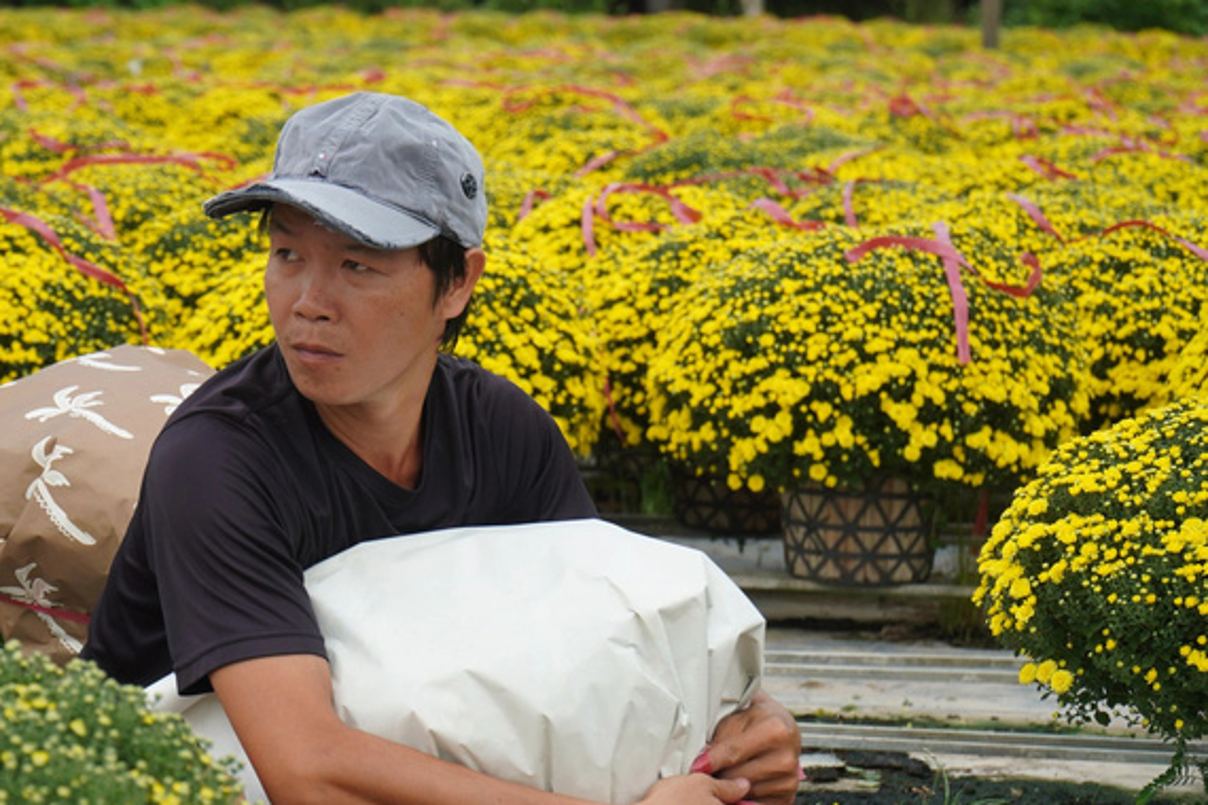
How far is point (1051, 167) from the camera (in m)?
6.473
